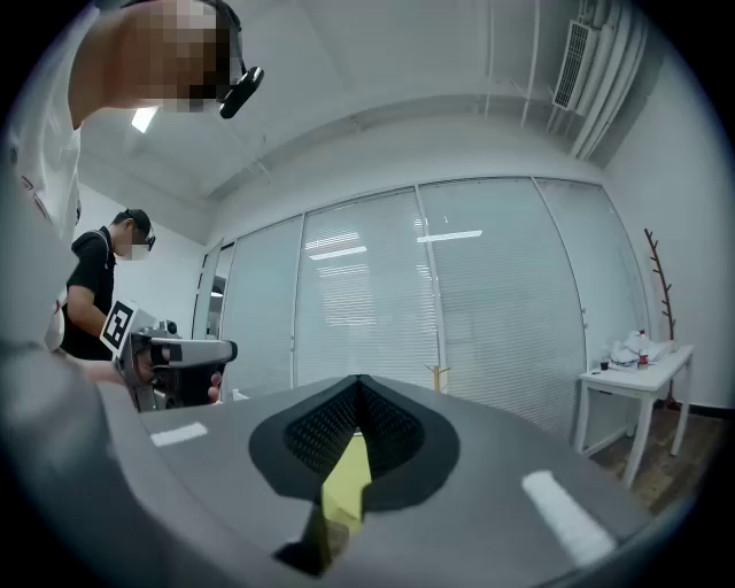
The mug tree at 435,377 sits 26.1 inches from the camera.
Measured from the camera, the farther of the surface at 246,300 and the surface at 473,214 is the surface at 246,300.
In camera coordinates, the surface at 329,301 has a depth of 50.3 inches.
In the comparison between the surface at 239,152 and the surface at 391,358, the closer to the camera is the surface at 391,358.
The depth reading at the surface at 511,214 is 39.6 inches.
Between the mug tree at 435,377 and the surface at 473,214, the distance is 45.0 inches.
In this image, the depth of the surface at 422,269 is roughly 44.9 inches.
